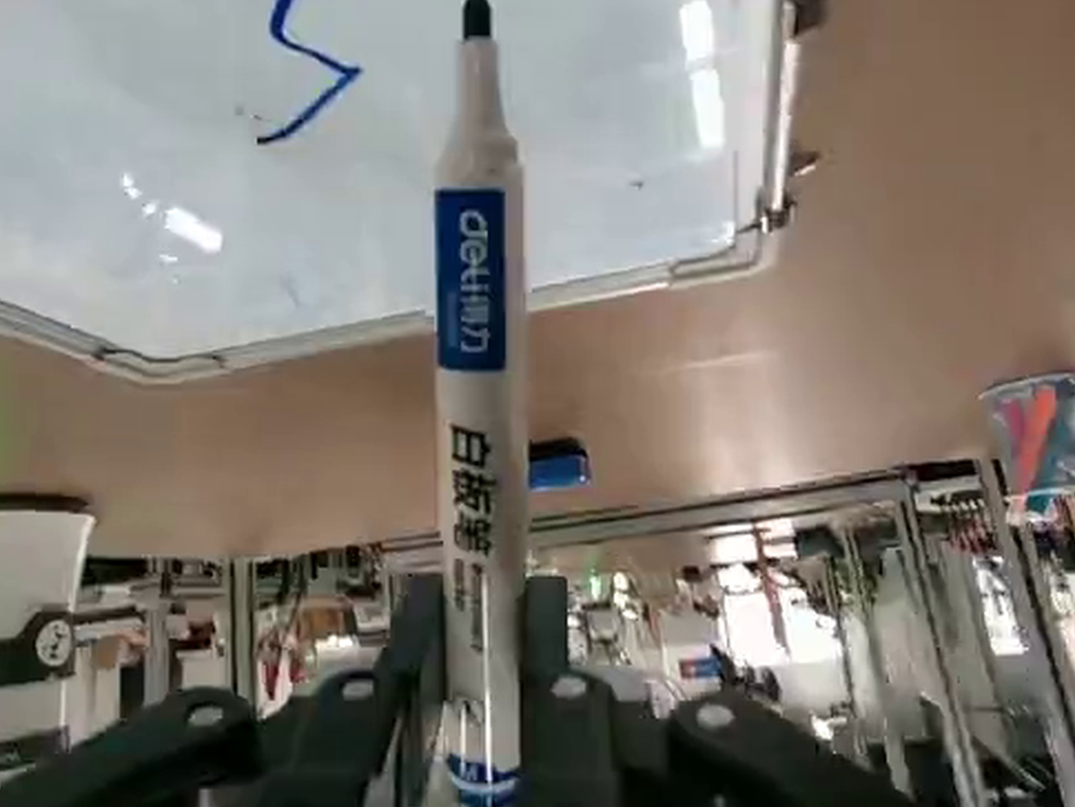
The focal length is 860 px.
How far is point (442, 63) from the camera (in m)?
0.220
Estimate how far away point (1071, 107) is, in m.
0.300
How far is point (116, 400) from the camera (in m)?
0.466
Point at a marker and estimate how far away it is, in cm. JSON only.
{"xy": [479, 395], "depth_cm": 13.0}
